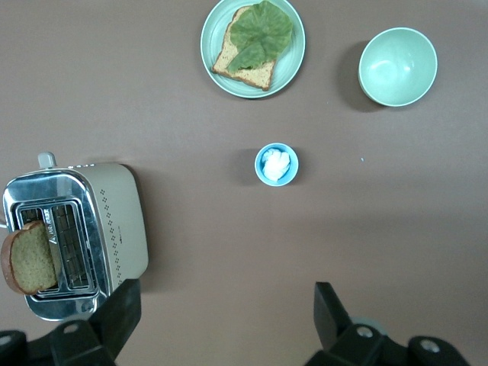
the toaster L/R of the jaws = left
wrist cam up-down from the gripper axis to the toaster = up 0.7 cm
fingertips to the toaster along approach axis = 29.4 cm
